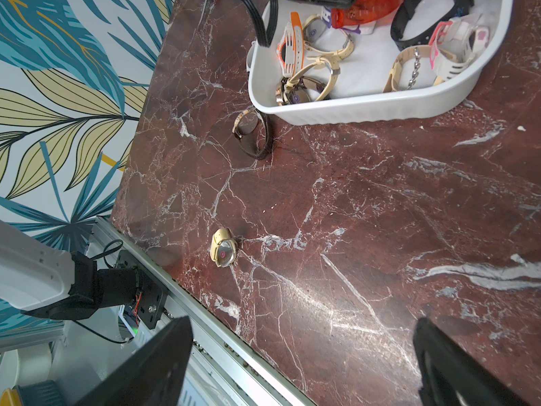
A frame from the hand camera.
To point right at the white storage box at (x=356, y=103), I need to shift 5.0 centimetres right and 6.7 centimetres up.
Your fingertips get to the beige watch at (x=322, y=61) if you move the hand 2.5 centimetres right, 10.0 centimetres up and 22.5 centimetres forward.
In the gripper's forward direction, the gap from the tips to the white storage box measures 15.2 centimetres.
